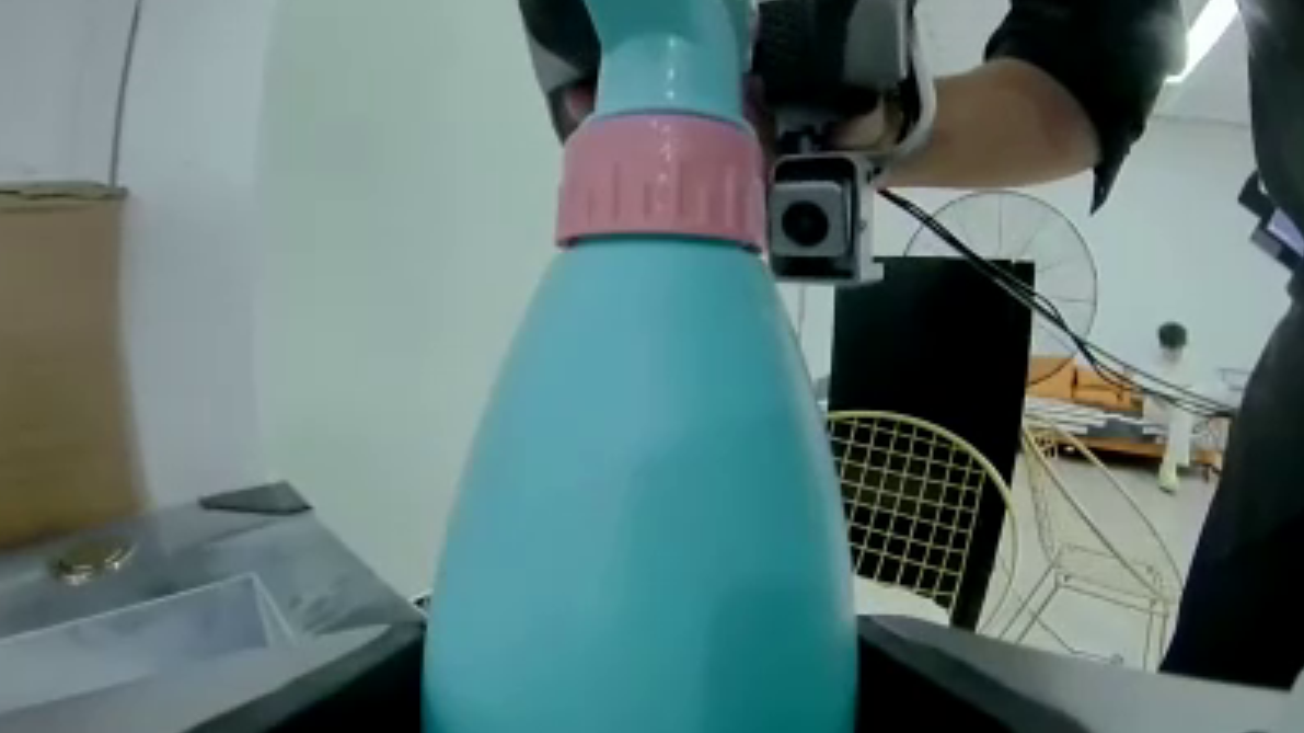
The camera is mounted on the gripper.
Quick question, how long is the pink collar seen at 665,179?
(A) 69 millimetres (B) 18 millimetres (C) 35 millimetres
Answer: (C) 35 millimetres
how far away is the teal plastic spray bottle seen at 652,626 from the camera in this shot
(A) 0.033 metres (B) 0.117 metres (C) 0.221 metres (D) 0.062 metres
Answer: (D) 0.062 metres
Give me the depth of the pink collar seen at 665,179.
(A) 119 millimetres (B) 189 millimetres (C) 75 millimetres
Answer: (C) 75 millimetres
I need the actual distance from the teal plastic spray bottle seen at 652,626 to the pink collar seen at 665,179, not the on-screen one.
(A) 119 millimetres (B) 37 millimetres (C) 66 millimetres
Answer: (C) 66 millimetres
